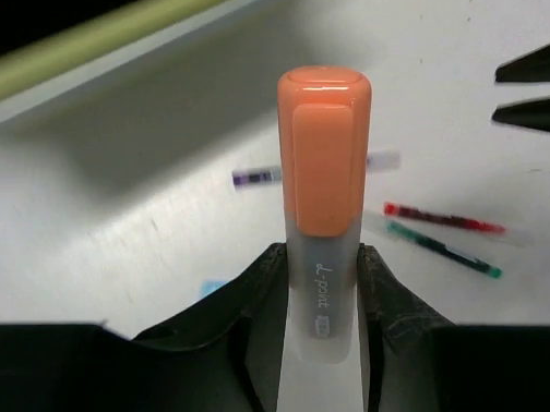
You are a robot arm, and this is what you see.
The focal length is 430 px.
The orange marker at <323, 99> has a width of 2.1 centimetres.
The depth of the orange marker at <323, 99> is 9.7 centimetres.
